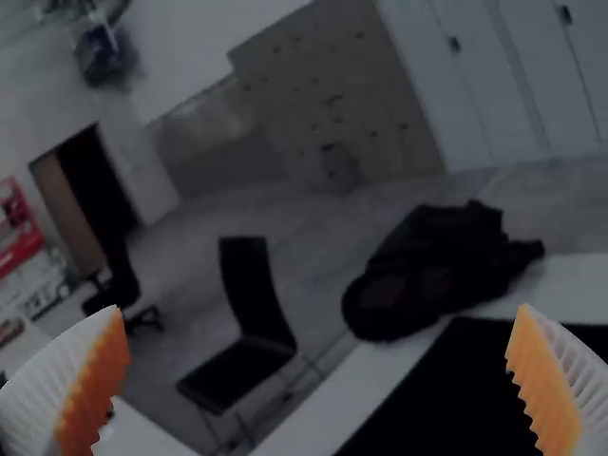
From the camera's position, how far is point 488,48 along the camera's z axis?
11.095ft

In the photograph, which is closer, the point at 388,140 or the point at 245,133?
the point at 388,140

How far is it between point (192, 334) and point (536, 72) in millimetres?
3239

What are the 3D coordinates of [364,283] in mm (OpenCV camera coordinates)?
(125, 107, 1229)

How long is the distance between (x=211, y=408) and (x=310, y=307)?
164.8cm

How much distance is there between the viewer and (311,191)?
593.1 cm

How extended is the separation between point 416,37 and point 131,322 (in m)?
3.554

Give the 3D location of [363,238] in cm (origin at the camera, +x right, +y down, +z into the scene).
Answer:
(40.3, 0.9, 405.5)

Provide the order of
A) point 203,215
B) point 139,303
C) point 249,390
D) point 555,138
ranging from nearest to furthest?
point 249,390 < point 555,138 < point 139,303 < point 203,215

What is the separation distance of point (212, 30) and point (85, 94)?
244.1 centimetres

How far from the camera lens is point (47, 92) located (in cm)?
613.3

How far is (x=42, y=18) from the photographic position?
567.7cm

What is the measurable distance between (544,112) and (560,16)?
789 millimetres

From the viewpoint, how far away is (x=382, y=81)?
167.95 inches

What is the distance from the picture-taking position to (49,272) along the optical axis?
547.2 centimetres

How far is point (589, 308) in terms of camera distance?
0.920m

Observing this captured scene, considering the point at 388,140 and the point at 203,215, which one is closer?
the point at 388,140

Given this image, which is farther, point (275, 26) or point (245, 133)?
point (245, 133)

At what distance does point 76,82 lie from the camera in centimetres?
639.1

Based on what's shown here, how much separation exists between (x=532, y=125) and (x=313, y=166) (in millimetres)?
2612

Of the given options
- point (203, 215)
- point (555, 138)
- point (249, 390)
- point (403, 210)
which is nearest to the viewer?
point (249, 390)

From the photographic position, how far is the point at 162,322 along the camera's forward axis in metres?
4.487

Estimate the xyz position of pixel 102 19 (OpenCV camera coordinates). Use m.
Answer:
(-2.990, -3.126, 6.334)
